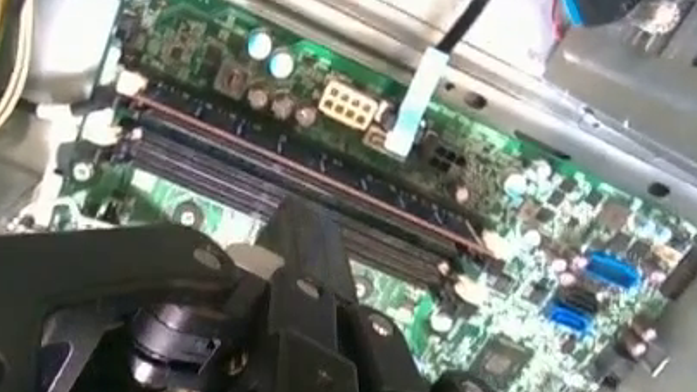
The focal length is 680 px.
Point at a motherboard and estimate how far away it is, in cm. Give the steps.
Location: (520, 270)
Endpoints: (115, 98), (655, 332)
Apparent span = √((655 - 115)² + (332 - 98)²) = 589 px
Physical span ≈ 22.9 cm
Distance = focal length · physical span / apparent span = 680 · 22.9 / 589 = 26.4 cm
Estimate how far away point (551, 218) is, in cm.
26.3
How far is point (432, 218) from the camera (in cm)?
24.1
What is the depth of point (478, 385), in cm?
12.0
